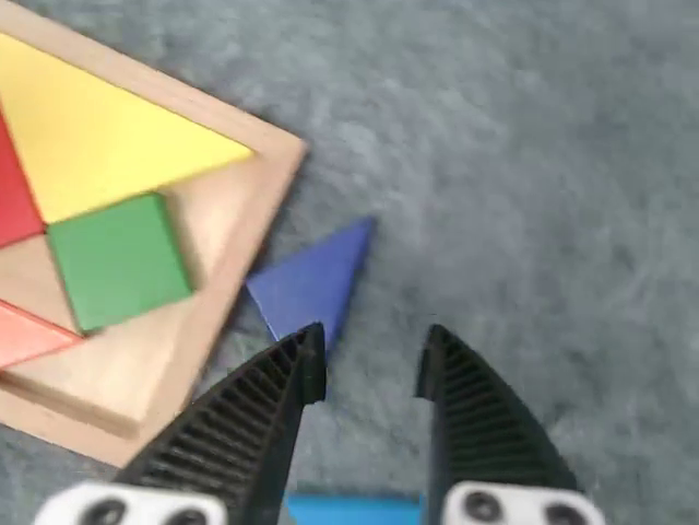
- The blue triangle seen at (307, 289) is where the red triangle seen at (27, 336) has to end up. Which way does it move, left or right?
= right
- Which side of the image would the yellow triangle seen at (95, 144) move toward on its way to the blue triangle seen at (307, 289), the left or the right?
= right
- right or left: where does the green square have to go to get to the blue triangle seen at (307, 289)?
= right
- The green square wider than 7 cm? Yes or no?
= No.
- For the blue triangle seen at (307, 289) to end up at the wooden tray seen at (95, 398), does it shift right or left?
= left
